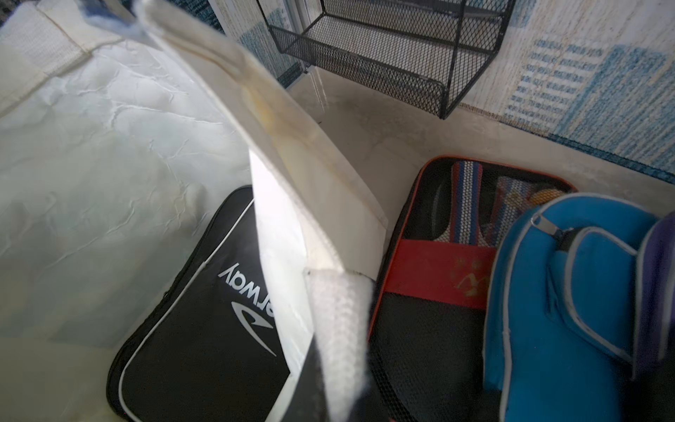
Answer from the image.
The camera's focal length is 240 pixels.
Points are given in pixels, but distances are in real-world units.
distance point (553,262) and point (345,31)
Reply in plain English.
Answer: In the real scene, point (553,262) and point (345,31) are separated by 47 cm, point to point.
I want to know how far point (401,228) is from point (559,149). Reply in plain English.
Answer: Measured in 3D, the distance from point (401,228) to point (559,149) is 25 cm.
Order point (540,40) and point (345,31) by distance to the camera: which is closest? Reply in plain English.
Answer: In this photo, of point (540,40) and point (345,31), the one closer to the camera is point (540,40).
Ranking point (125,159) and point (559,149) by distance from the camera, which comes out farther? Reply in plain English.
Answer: Of point (125,159) and point (559,149), the one sitting further away is point (559,149).
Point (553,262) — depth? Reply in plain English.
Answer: In camera coordinates, point (553,262) has a depth of 18 cm.
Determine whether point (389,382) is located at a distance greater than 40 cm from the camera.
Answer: No.
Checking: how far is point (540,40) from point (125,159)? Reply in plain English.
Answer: The estimated distance from point (125,159) to point (540,40) is 47 cm.
